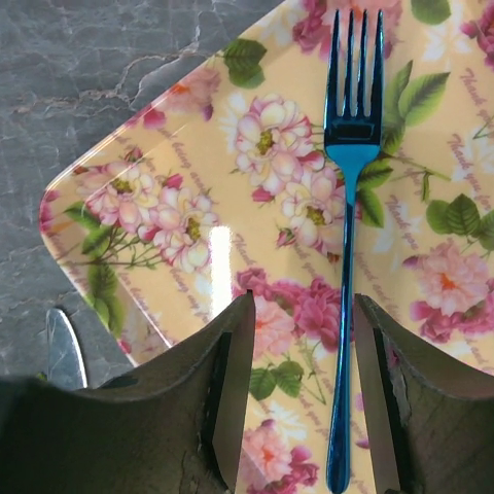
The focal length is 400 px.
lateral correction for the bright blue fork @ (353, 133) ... right
